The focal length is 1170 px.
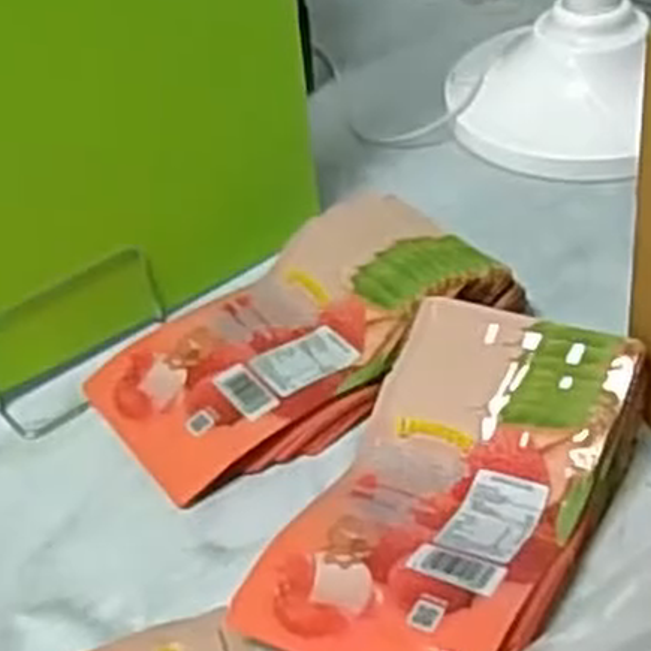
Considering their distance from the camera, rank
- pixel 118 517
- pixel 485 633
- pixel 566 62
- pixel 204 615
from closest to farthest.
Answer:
pixel 485 633, pixel 204 615, pixel 118 517, pixel 566 62

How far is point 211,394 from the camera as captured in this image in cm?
83.0

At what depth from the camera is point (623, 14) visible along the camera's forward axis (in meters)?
1.067

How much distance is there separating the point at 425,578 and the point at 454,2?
87.8 centimetres

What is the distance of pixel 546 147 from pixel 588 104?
0.177ft

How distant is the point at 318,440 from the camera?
813 mm

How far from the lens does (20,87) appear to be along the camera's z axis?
852 millimetres

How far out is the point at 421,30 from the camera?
1.338 meters

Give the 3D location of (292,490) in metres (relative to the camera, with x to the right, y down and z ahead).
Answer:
(-0.022, 0.112, 0.793)

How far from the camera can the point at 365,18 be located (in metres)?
1.371

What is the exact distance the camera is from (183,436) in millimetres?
814

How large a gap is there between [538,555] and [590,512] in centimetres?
5.4

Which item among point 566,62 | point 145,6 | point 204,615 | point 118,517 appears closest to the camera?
point 204,615

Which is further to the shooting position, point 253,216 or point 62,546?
point 253,216

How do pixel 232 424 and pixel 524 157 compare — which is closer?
pixel 232 424

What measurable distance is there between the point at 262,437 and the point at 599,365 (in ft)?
0.767

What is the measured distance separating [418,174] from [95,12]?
0.329 meters

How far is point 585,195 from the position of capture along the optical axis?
39.44 inches

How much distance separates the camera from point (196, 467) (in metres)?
0.799

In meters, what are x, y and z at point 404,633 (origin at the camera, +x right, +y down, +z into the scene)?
(0.044, 0.171, 0.641)

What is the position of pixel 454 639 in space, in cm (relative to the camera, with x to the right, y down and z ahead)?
(7.1, 17.3, 63.3)
